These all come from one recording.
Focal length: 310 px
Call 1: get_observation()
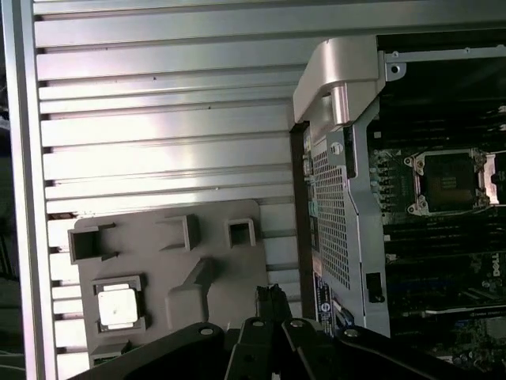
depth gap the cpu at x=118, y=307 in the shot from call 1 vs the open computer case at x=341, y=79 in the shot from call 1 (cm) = 14.1
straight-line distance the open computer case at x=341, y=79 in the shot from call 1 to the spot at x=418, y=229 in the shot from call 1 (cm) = 23.1
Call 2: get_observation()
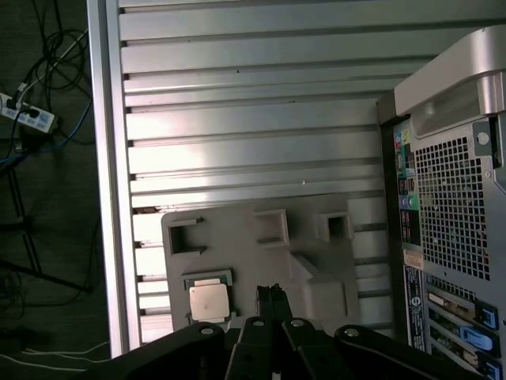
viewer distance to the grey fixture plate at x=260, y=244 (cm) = 35.1
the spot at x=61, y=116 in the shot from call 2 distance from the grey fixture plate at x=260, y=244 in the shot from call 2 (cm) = 118.3
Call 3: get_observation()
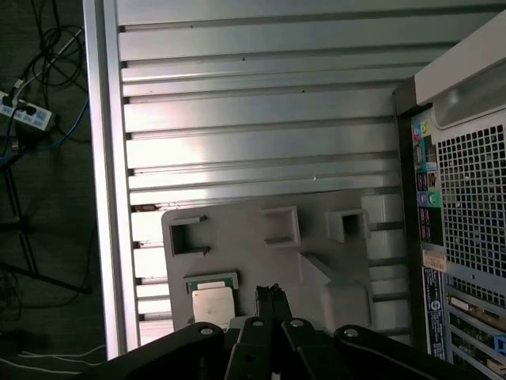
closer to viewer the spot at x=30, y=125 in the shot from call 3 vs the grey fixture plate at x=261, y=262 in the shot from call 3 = grey fixture plate at x=261, y=262 in the shot from call 3
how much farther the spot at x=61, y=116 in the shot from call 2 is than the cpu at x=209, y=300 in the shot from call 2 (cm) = 85.2
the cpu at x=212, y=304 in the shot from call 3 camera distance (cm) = 32.1
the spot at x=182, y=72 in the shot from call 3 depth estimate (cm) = 34.6
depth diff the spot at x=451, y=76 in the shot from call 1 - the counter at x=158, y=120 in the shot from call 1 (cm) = -11.3
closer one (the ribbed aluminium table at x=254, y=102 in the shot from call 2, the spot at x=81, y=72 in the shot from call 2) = ribbed aluminium table at x=254, y=102 in the shot from call 2
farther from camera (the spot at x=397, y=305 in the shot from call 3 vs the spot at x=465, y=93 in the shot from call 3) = spot at x=397, y=305 in the shot from call 3
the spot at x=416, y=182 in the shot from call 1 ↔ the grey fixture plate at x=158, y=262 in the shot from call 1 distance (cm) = 31.1
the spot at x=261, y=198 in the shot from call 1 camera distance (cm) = 37.5
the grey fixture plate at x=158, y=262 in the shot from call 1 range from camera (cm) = 36.6
